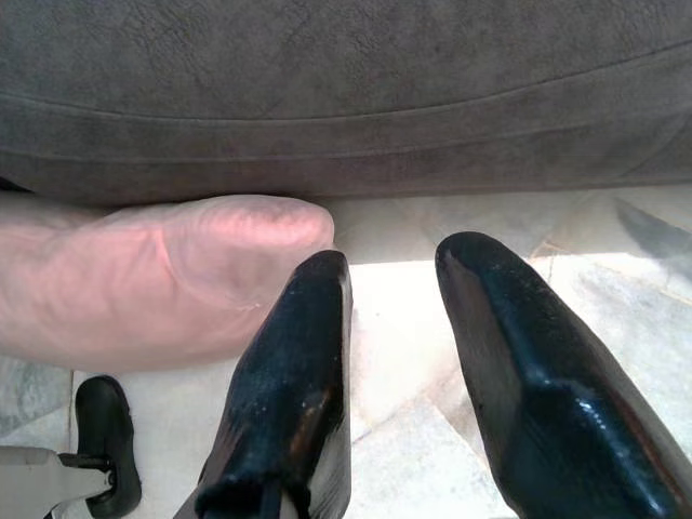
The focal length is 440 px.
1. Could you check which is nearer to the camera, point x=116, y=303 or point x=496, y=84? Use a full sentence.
Of point x=116, y=303 and point x=496, y=84, the camera is closer to point x=496, y=84.
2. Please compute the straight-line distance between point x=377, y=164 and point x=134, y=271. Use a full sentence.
The distance separating point x=377, y=164 and point x=134, y=271 is roughly 236 mm.
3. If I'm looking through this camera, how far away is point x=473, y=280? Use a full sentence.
Point x=473, y=280 sits 74 mm from the camera.
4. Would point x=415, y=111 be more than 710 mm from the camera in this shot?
no
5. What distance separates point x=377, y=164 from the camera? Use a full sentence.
Point x=377, y=164 lies at roughly 386 mm from the camera.
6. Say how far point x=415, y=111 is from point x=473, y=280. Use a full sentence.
The distance separating point x=415, y=111 and point x=473, y=280 is roughly 262 mm.
